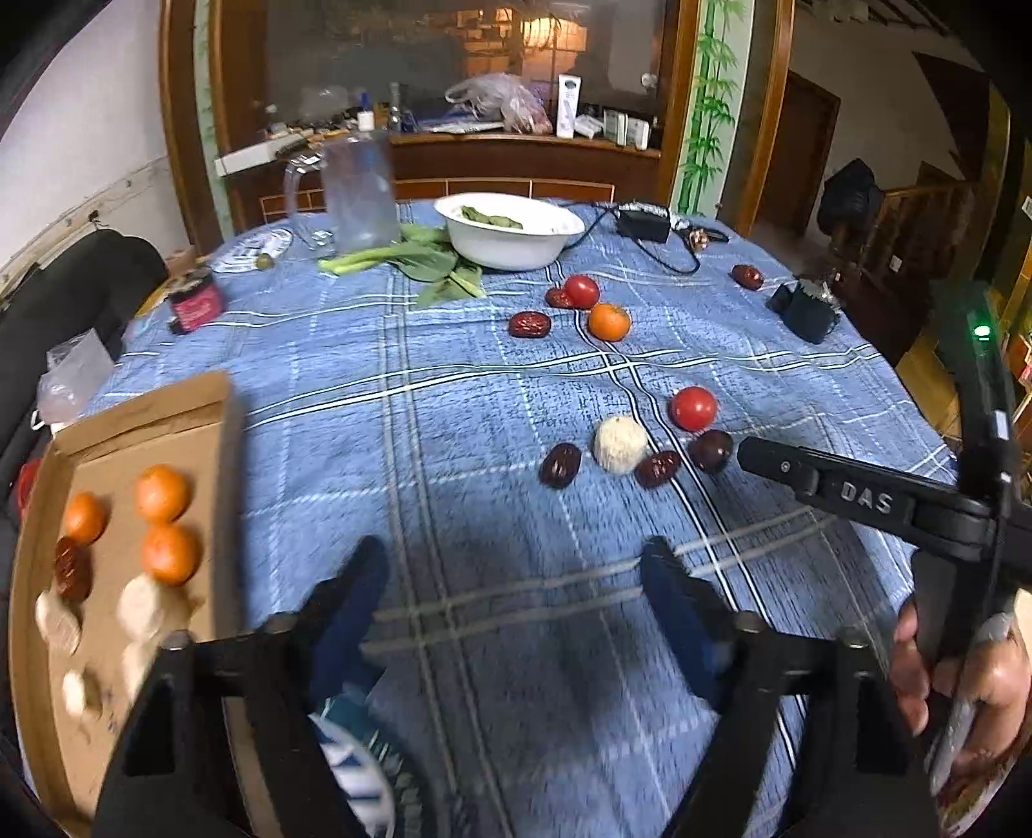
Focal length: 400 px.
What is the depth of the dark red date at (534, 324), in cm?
29.8
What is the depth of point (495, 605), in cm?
16.6
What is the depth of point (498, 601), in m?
0.17
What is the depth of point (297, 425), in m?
0.23
